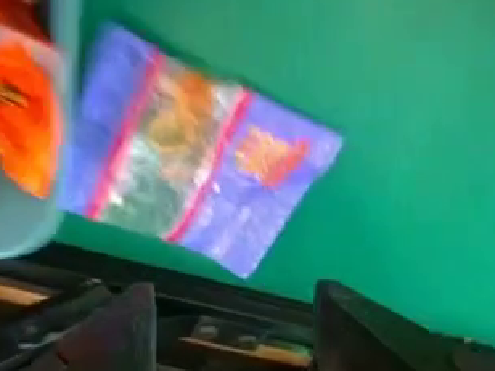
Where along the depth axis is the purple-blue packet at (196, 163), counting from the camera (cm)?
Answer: 20.6 cm.
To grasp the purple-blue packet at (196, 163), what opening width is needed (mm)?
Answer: 96 mm.
